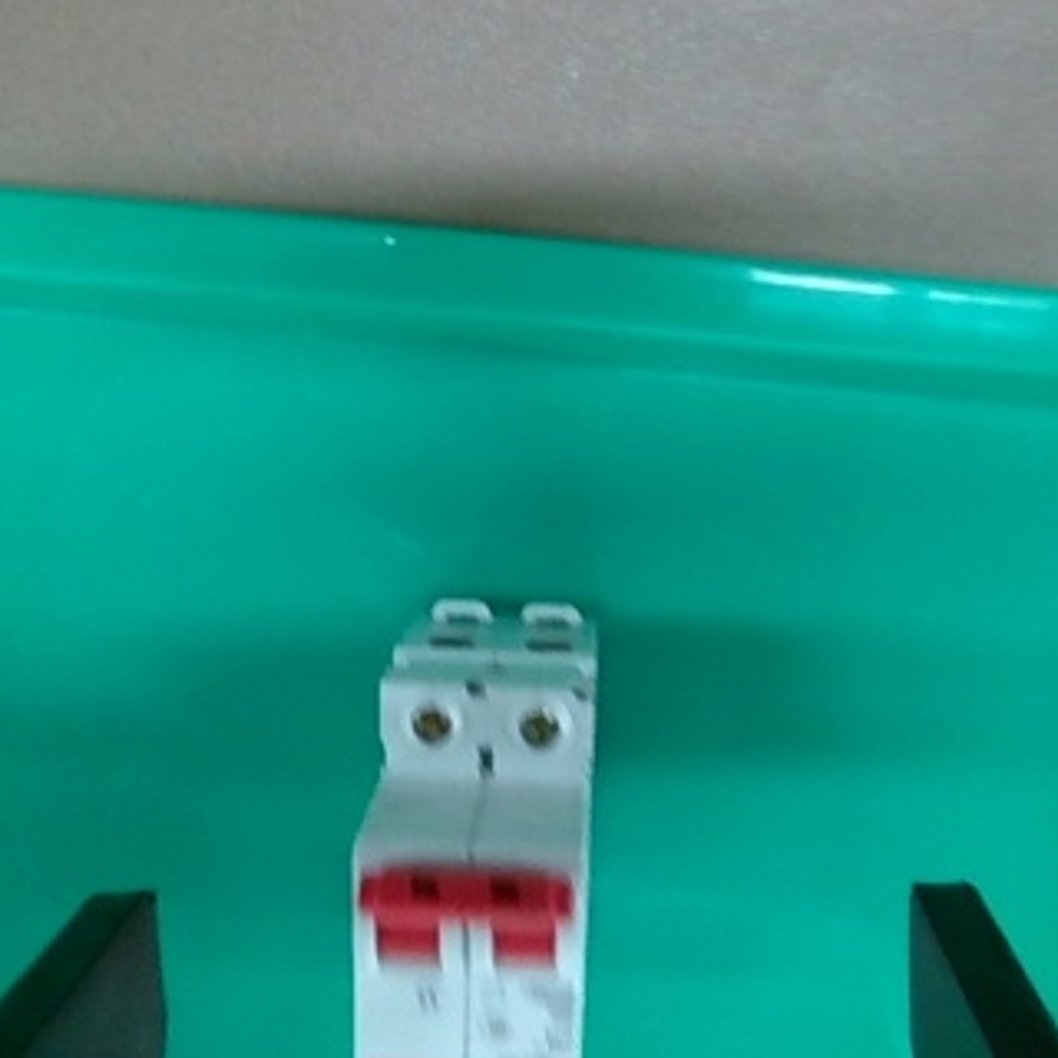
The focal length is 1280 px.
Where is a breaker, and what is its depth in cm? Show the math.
Pixel: (474, 828)
Edges: (355, 846), (586, 855)
Size in the image = √((586 - 355)² + (855 - 846)²) = 231 px
Physical size ≈ 3.5 cm
Depth = focal length × physical size / size in the image = 1280 × 3.5 / 231 = 19.4 cm
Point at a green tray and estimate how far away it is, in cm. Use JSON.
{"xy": [4, 530], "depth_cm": 25.0}
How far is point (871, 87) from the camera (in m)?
0.232
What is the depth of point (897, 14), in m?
0.230
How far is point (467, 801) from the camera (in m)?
0.205
